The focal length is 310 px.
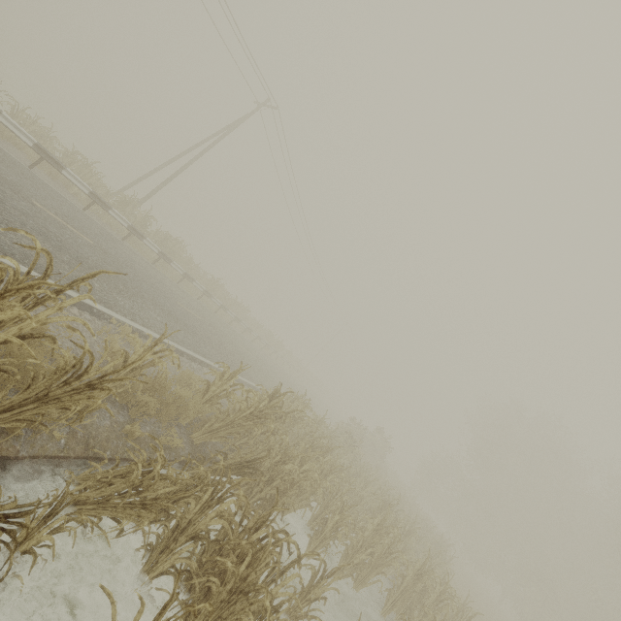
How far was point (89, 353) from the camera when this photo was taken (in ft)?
9.34

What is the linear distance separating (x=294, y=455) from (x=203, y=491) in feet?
8.81

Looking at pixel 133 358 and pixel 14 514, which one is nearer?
pixel 14 514

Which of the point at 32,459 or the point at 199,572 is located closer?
the point at 32,459

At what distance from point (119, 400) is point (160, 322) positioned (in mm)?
4597

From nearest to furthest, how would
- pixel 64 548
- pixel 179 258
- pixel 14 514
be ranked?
1. pixel 14 514
2. pixel 64 548
3. pixel 179 258

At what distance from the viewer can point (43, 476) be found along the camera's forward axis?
11.6 ft

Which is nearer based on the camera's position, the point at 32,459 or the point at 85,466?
the point at 32,459

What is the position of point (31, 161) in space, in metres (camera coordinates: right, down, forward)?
(-10.52, -5.62, 11.71)

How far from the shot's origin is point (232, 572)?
11.8ft

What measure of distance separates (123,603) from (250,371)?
12.0 metres

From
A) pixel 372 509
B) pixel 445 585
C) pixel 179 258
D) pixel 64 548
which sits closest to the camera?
pixel 64 548

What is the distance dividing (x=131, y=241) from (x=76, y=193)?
3.02 meters

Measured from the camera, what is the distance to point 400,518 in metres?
11.1

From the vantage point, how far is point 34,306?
286 centimetres

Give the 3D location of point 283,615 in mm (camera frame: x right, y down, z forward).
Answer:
(-438, 5006, 5094)

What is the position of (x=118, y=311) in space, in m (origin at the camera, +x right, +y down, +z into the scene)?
(-4.60, 0.03, 7.45)

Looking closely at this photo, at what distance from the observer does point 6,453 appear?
3250 millimetres
